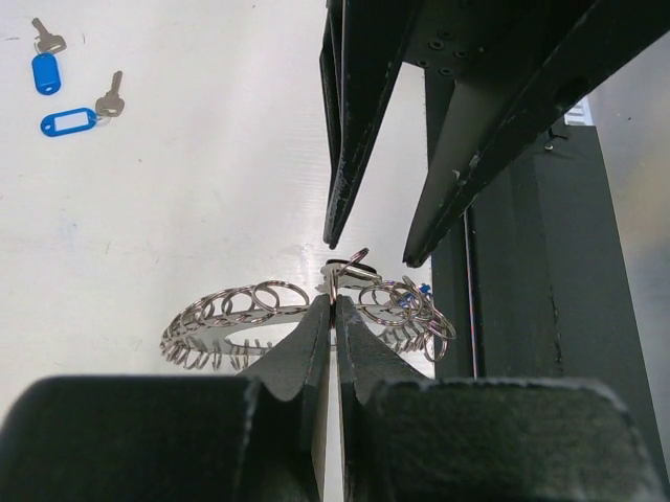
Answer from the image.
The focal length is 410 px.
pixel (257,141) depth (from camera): 37.5 centimetres.
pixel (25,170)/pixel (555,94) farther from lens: Pixel (25,170).
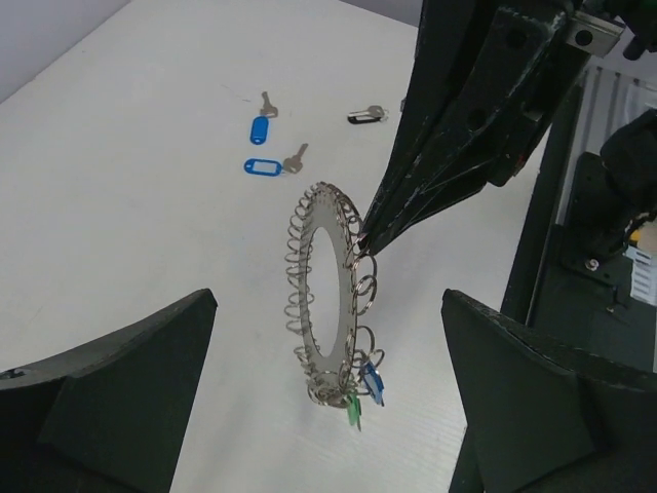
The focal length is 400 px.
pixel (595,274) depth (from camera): 47.0 centimetres.
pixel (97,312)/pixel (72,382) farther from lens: Pixel (97,312).
